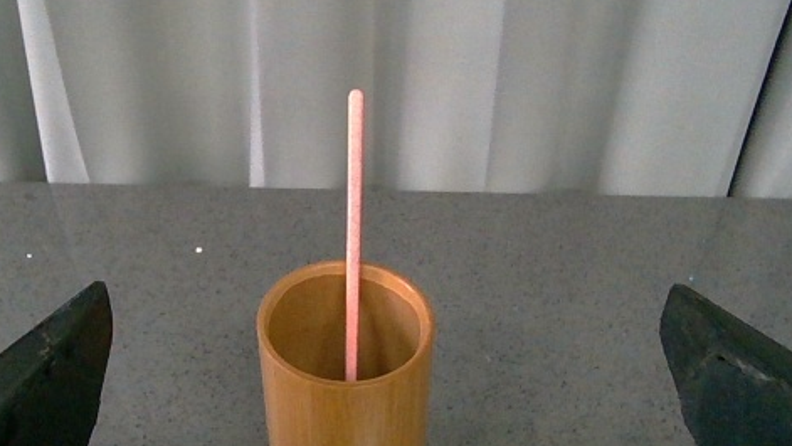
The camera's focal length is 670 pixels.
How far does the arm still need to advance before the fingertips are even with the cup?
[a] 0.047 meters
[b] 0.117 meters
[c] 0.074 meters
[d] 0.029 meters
[b] 0.117 meters
